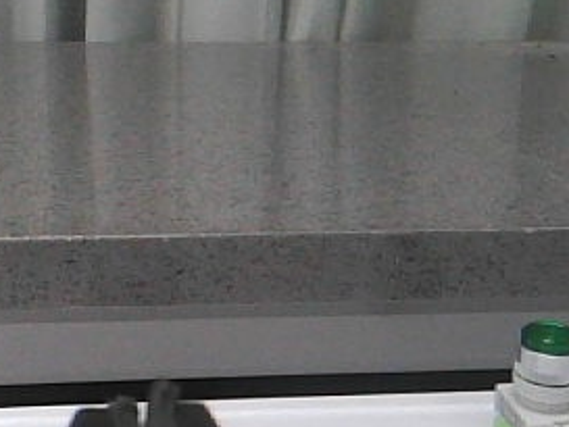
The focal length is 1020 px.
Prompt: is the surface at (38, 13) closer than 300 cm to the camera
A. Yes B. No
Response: A.

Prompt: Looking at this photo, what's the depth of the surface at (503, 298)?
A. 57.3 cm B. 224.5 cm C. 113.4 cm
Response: A.

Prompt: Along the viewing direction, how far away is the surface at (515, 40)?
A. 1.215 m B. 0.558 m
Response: A.

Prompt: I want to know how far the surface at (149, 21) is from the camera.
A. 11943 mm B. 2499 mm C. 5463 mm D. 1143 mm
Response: D.

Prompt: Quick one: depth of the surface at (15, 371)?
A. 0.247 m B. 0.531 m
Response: B.

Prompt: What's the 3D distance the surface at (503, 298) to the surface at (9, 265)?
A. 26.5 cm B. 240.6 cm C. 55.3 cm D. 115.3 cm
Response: A.

